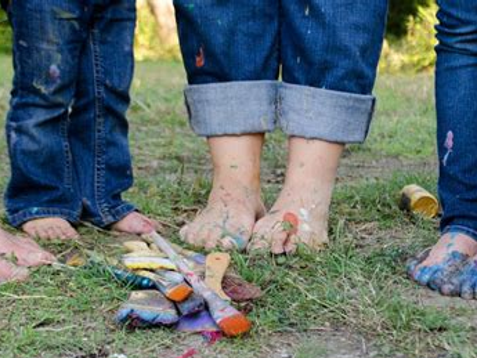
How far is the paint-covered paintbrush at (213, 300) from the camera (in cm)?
148.9
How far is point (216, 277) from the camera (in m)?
1.715
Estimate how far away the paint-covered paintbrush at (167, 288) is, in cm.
159.3
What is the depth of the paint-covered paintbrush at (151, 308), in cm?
151.6
